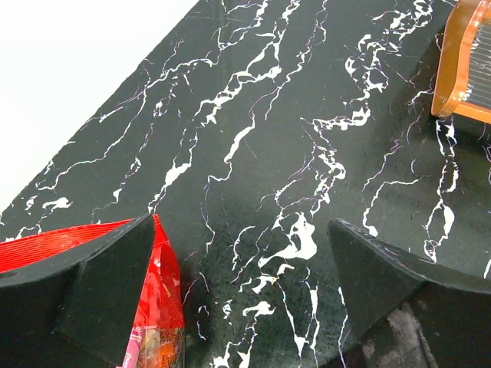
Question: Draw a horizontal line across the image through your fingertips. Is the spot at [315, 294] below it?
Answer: yes

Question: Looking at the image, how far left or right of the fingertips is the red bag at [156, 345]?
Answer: left: 4.5 centimeters

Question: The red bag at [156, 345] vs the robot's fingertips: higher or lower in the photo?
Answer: lower

